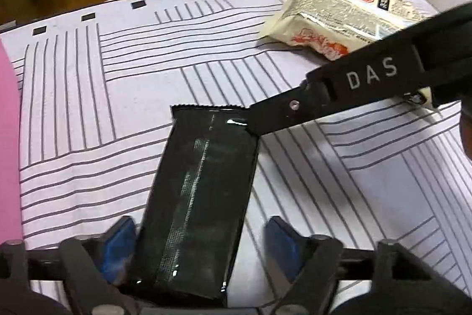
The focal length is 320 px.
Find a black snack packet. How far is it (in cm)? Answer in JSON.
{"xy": [195, 212], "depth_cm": 15.5}
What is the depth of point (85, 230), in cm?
16.8
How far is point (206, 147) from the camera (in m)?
0.174
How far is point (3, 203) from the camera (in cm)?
15.0
